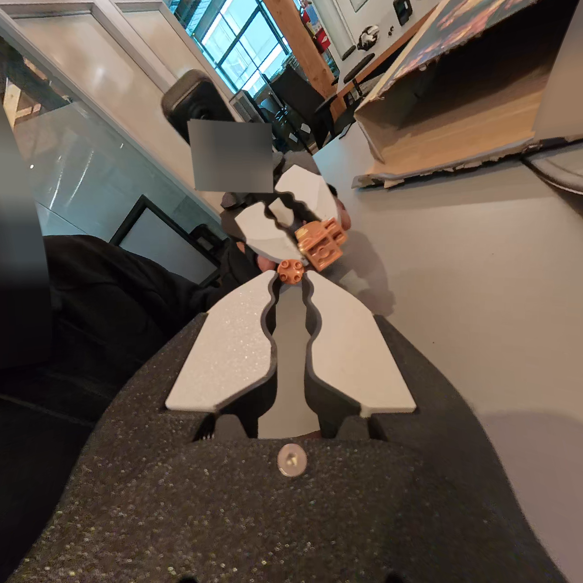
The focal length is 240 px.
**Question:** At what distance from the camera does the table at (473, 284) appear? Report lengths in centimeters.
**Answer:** About 17.4 cm

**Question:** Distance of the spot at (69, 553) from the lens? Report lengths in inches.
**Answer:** About 1.5 in

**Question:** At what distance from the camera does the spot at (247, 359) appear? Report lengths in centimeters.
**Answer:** About 7.6 cm

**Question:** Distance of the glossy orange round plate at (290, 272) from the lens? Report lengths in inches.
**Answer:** About 5.4 in

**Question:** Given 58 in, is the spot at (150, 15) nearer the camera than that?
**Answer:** Nope

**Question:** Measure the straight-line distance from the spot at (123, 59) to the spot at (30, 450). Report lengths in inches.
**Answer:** About 135.1 in

